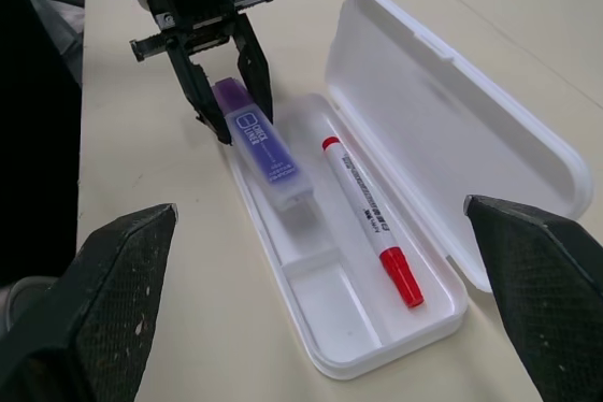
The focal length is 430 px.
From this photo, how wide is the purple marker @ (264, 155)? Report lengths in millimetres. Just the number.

26

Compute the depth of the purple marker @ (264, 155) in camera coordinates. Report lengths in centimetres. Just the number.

25.4

